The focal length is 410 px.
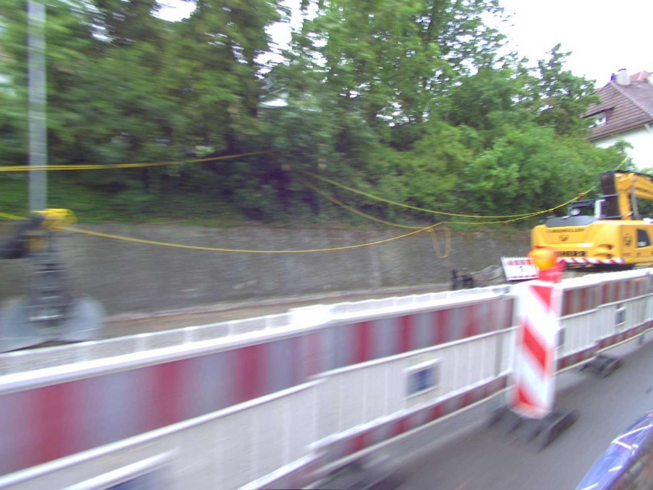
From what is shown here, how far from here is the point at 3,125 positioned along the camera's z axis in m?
8.33

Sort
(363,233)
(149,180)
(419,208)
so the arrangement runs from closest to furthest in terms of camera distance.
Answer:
(149,180), (363,233), (419,208)

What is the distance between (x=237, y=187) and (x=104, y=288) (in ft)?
14.0

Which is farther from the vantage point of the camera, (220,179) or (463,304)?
(463,304)

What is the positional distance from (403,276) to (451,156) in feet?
17.5

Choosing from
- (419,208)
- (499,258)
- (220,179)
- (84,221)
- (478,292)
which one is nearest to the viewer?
(84,221)

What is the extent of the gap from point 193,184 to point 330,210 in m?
4.73

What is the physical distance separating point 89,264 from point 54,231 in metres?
1.76

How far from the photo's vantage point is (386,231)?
14565mm

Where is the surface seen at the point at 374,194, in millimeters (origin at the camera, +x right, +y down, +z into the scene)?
(1694, -1722, 14365)

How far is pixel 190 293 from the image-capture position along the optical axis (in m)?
9.73

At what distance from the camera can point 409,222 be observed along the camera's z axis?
15.6 metres

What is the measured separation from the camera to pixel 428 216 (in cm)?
1656

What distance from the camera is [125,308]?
28.4 feet

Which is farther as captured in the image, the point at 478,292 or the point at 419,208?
the point at 419,208

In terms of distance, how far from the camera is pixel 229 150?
12.0 metres

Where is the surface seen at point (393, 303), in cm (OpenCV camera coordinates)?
(188, 160, 1167)

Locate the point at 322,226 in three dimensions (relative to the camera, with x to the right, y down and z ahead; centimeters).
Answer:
(-15, -57, 1289)

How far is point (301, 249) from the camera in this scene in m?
12.2

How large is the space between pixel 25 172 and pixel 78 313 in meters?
3.83

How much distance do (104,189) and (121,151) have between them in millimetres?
993

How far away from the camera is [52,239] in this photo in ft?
26.2

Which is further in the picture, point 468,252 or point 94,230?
point 468,252
